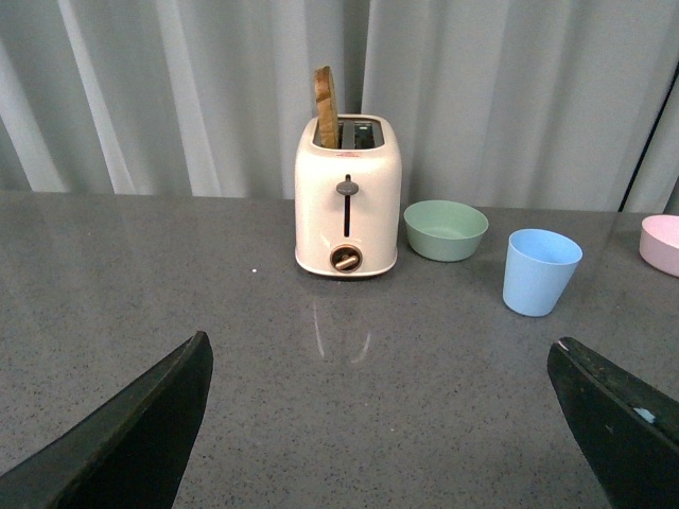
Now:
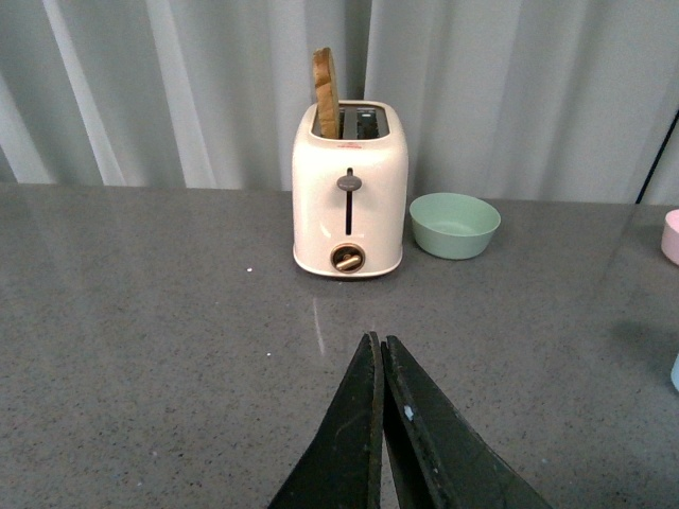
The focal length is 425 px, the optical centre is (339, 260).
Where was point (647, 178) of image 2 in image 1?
[628, 187]
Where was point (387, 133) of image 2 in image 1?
[383, 143]
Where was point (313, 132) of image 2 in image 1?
[314, 142]
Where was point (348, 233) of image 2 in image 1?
[346, 235]
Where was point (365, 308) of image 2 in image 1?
[362, 304]
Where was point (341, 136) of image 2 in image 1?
[339, 146]
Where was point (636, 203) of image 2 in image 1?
[618, 210]
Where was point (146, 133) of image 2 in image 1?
[156, 143]
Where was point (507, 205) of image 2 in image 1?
[496, 212]
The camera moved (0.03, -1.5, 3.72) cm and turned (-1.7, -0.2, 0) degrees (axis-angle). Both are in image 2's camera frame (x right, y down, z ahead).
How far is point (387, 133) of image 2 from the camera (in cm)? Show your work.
In image 1: (383, 143)
Lens distortion: small
Without the rotation = (383, 143) rotated by (1.7, 0.2, 0) degrees = (385, 129)
Parallax in y = 129 - 133 = -4 px, too small to triangulate
Estimated depth ≈ 48.1 cm
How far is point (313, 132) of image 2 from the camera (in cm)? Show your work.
In image 1: (314, 142)
Lens distortion: small
Without the rotation = (314, 142) rotated by (1.7, 0.2, 0) degrees = (315, 128)
Parallax in y = 128 - 132 = -4 px, too small to triangulate
Estimated depth ≈ 48.2 cm
